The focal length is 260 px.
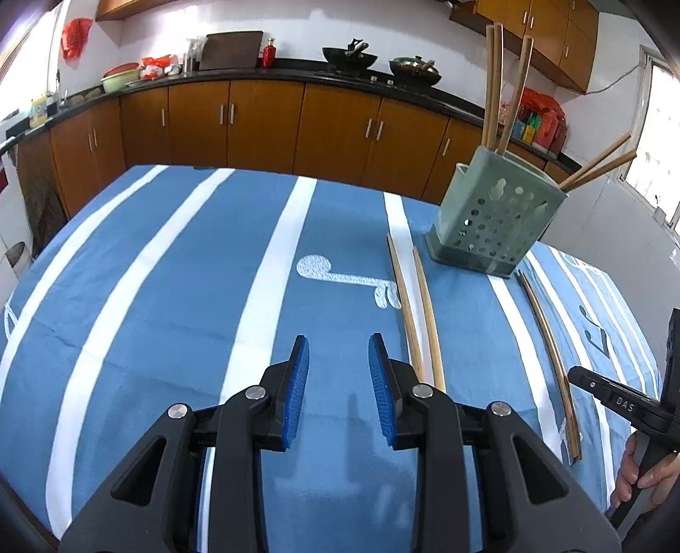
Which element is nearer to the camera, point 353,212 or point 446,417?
point 446,417

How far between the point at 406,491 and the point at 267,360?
0.128 meters

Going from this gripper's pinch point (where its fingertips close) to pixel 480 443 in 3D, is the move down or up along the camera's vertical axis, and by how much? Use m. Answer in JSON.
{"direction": "down", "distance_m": 0.018}

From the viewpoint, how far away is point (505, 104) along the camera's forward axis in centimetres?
136.2

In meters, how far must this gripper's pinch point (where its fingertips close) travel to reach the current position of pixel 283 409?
0.060

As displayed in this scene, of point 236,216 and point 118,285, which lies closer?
point 118,285

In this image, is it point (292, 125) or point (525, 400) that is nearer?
point (525, 400)

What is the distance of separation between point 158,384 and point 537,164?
192.5cm

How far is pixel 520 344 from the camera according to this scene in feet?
0.716

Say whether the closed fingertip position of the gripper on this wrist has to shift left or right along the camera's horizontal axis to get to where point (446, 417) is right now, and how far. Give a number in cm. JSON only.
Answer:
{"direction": "right", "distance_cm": 3.1}

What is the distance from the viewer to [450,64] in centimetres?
124.5

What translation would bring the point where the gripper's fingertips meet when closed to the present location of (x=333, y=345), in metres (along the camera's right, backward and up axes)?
(-0.004, -0.056, -0.015)

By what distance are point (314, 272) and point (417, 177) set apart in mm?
1321

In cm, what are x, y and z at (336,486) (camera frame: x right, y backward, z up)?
(-0.1, -11.6, -12.0)

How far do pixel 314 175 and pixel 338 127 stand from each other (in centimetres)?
30.1

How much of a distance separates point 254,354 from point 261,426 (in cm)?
10.8

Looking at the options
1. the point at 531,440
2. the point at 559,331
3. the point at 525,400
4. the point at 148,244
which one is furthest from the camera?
the point at 559,331

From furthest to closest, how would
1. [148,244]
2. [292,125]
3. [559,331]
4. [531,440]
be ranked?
[292,125] > [559,331] > [148,244] > [531,440]

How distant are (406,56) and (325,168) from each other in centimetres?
102.1

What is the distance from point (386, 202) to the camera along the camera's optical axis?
0.364 meters

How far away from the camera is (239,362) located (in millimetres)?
162

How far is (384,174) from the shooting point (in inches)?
52.79

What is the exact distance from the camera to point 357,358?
183 millimetres

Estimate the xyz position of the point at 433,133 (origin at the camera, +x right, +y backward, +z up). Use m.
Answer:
(0.490, -1.162, 0.742)

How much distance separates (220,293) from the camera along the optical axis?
0.198m

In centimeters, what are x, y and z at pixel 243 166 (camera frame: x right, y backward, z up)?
(-51.8, -126.6, 59.5)

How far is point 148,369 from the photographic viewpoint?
0.137m
